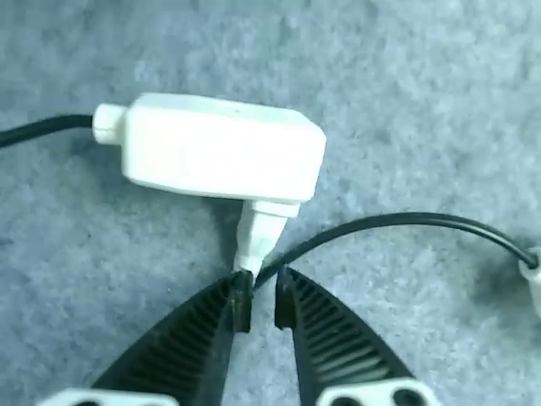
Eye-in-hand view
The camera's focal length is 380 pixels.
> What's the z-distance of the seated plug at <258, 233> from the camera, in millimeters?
Its depth is about 104 millimeters.
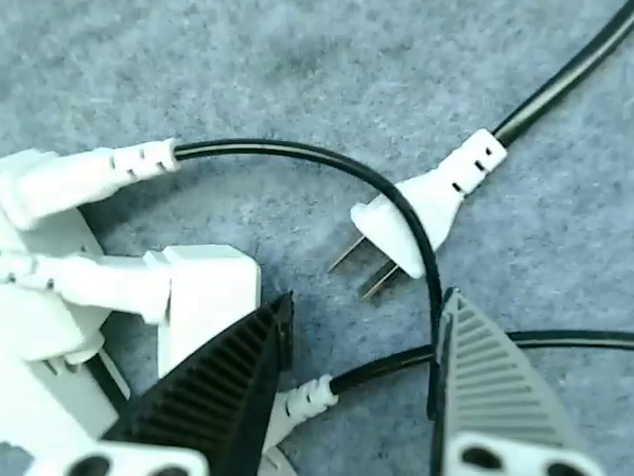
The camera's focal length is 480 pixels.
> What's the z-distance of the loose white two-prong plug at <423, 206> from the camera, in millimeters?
Its depth is about 124 millimeters.
